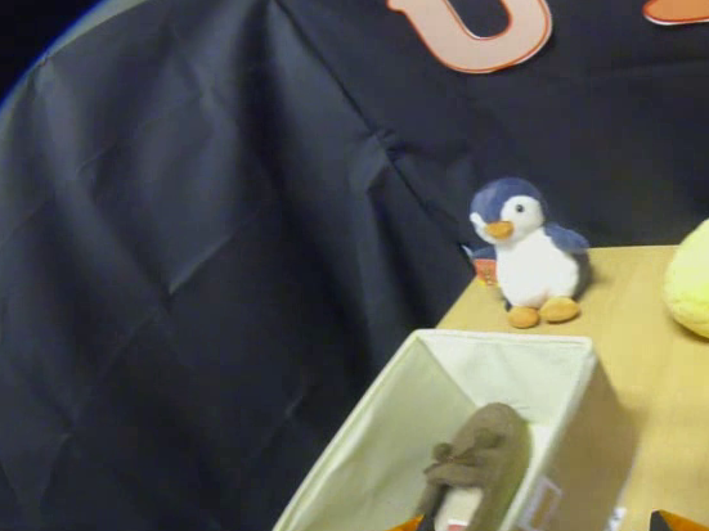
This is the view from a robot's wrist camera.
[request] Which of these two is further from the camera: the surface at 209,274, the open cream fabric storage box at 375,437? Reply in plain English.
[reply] Of the surface at 209,274 and the open cream fabric storage box at 375,437, the one with the larger depth is the surface at 209,274.
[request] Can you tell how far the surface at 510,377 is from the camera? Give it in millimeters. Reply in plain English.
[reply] The surface at 510,377 lies at roughly 354 millimeters from the camera.
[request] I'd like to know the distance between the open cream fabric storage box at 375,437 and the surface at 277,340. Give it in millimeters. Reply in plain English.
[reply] The distance separating the open cream fabric storage box at 375,437 and the surface at 277,340 is roughly 622 millimeters.
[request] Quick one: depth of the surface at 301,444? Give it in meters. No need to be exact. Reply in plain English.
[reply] Measured from the camera, the surface at 301,444 is 0.92 meters away.
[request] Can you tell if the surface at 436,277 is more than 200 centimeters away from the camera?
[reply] No.
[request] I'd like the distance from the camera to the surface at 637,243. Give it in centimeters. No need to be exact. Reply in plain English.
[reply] In camera coordinates, the surface at 637,243 has a depth of 67 centimeters.
